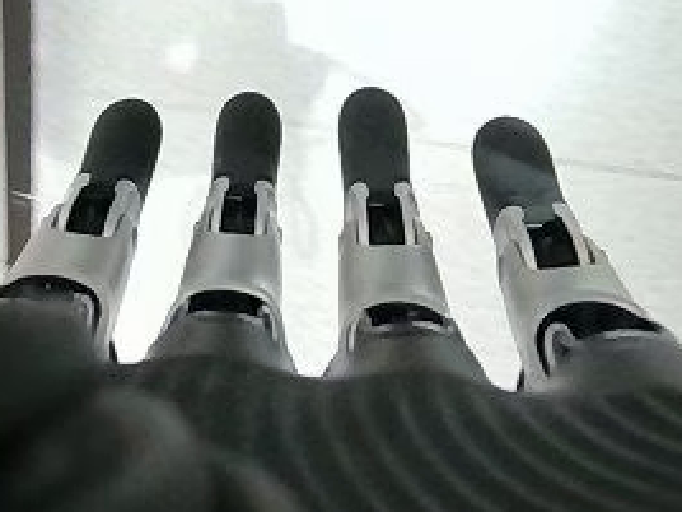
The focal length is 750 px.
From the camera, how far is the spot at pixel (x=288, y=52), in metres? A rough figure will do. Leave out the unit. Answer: 0.52
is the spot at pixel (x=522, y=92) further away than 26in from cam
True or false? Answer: False
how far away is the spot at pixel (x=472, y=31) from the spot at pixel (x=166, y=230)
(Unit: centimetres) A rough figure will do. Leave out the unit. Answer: 27
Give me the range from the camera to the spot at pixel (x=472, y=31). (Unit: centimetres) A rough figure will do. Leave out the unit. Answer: 51
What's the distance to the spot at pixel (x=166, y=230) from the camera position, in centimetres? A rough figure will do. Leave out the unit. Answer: 59
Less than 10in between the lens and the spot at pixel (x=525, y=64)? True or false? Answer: False
